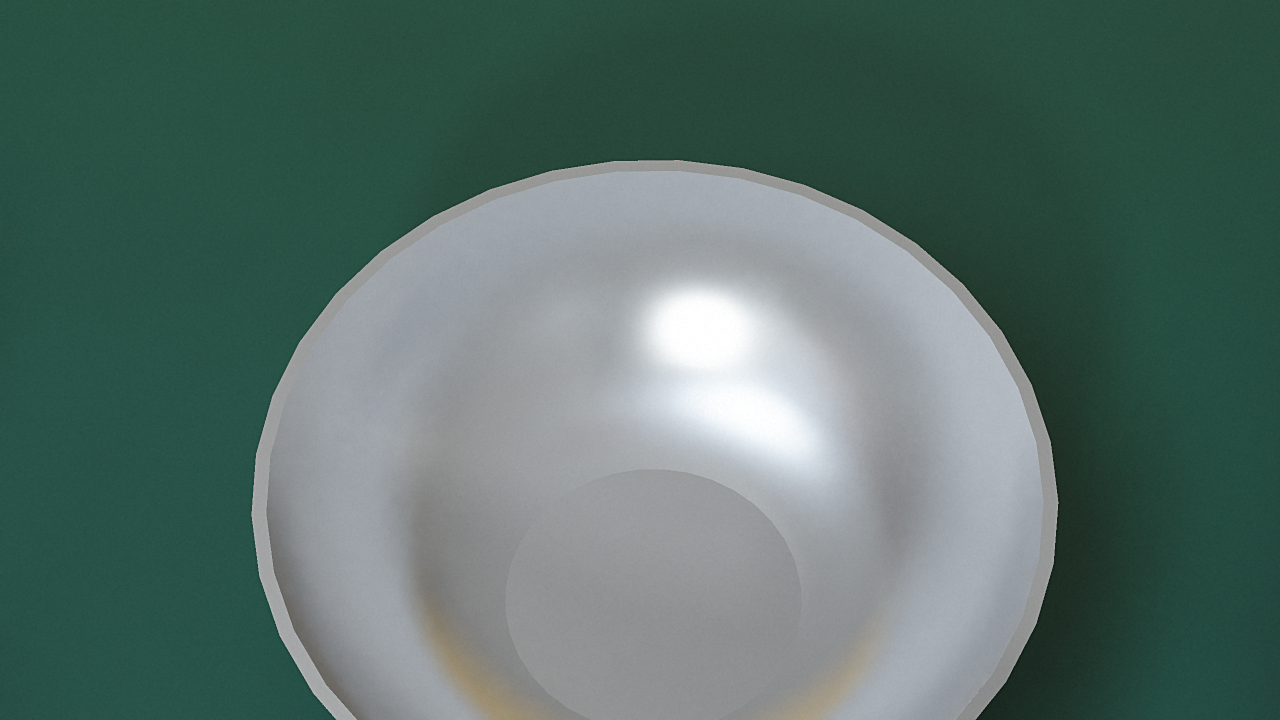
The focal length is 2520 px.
> Please report the distance between the lens and the surface at (x=611, y=543). Tell me briefly.
568 millimeters.
> If I'm looking through this camera, how far away is the surface at (x=424, y=121)? Tell me briefly.
640 millimeters.
> What's the range from the camera to the bowl near (x=654, y=465)? Tell me briefly.
It's roughly 579 millimeters from the lens.
> the camera and the surface at (x=584, y=539) less than 400 millimeters apart?
Nope
> Need depth of the surface at (x=458, y=494) from the camera. Tell me briefly.
The camera is 569 millimeters from the surface at (x=458, y=494).
